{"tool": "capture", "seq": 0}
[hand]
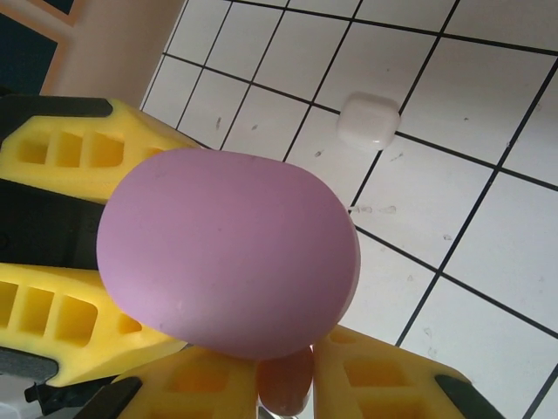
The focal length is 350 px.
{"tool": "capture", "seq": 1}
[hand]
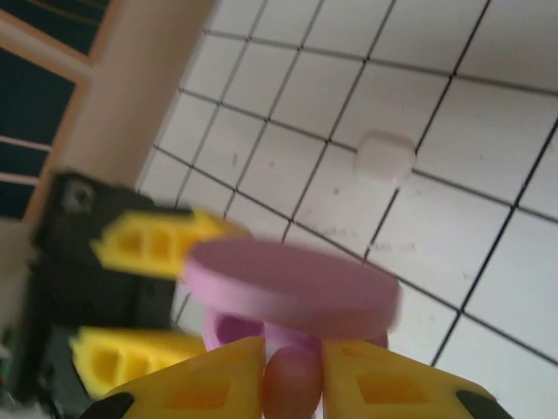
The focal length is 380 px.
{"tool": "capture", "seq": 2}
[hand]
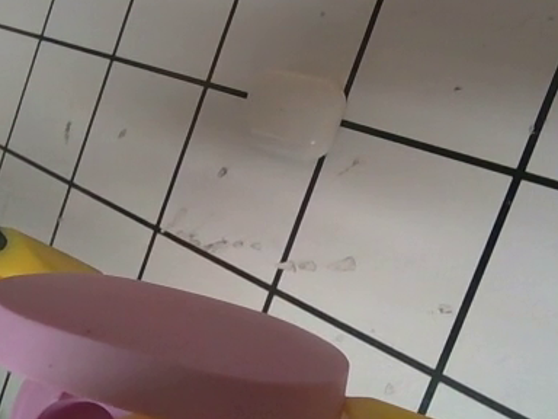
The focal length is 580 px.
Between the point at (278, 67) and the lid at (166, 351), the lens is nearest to the lid at (166, 351).
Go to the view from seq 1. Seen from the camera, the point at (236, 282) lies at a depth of 86 mm.
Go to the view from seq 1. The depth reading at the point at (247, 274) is 91 mm.
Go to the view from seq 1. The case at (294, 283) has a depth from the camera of 89 mm.
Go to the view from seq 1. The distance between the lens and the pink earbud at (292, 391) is 78 mm.
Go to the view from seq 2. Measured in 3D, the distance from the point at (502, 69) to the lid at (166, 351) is 248 mm.
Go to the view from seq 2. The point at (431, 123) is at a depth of 289 mm.
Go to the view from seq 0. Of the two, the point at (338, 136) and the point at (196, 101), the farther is the point at (196, 101).
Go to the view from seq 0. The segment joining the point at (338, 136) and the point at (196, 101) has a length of 235 mm.
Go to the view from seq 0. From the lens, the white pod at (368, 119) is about 336 mm away.
